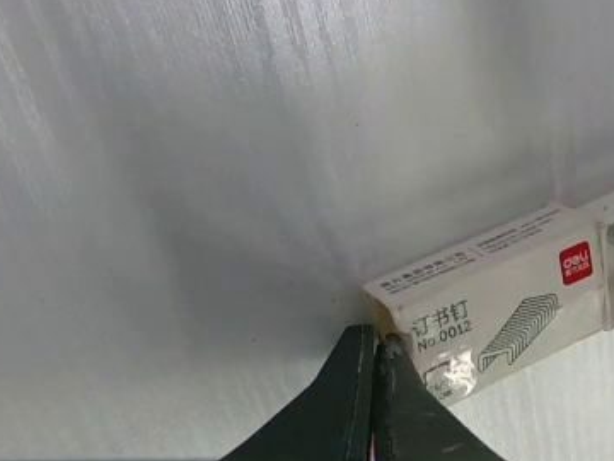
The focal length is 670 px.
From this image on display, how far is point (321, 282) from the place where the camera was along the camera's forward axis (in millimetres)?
139

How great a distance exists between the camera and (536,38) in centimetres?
13.9

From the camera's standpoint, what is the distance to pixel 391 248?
143mm

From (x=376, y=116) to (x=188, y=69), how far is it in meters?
0.04

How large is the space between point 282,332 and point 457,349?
0.04 metres

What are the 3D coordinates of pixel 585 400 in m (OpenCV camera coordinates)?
(0.082, 0.050, 0.188)

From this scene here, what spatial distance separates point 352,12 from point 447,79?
2.5 cm

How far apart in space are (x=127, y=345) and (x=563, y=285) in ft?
0.30

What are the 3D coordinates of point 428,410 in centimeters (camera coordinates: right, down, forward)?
(1.8, 2.6, 9.5)

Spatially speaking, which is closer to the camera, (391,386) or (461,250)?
(391,386)

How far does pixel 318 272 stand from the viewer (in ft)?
0.45

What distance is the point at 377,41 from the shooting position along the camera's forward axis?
0.414ft

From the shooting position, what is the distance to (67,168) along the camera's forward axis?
11.4cm

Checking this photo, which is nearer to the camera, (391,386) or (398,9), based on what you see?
(391,386)

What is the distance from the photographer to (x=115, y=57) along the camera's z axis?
0.11m

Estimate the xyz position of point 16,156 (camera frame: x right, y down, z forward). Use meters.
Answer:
(-0.046, -0.012, 0.110)

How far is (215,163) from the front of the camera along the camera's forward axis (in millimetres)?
123

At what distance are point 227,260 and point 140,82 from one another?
0.04 m

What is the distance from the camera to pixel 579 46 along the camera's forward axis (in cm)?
14.4

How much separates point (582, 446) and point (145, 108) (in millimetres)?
162
